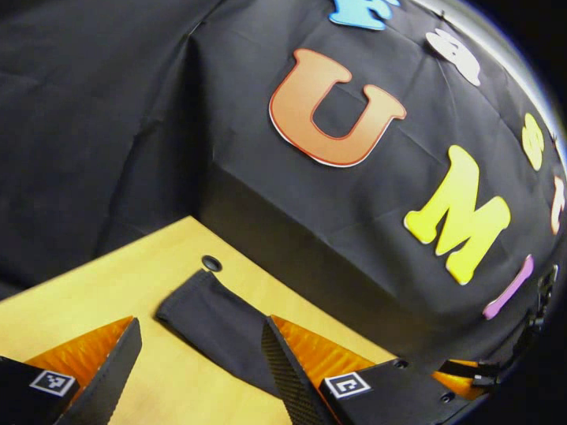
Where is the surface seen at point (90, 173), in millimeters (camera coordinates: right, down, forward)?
(-473, -121, 488)

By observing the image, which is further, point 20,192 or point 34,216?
point 34,216

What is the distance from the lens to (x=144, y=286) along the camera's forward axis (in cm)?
32.7

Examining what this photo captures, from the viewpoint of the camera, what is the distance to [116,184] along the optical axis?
56.3 cm

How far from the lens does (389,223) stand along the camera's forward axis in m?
0.589

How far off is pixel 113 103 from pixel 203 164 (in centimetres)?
29.0

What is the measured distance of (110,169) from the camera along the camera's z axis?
529 mm

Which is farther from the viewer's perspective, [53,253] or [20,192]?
[53,253]

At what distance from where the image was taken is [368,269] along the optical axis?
0.611 metres

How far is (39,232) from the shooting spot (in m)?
0.430

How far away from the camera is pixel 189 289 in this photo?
0.381 metres

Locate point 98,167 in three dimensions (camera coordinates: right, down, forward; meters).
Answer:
(-0.454, -0.139, 0.498)

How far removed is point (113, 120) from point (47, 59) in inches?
10.04

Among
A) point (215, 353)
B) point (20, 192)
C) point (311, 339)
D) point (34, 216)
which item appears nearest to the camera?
point (311, 339)

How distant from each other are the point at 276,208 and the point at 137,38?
1.915 feet

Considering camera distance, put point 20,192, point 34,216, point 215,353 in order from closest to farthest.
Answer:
point 215,353 < point 20,192 < point 34,216

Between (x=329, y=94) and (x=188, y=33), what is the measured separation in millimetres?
407

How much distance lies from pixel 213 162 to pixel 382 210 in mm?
434

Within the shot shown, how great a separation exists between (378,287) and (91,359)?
667 millimetres

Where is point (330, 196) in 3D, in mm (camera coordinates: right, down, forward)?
(111, -42, 587)

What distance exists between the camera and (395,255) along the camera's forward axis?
1.972 ft

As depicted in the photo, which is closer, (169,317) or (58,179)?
(169,317)

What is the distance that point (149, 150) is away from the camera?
1.914ft
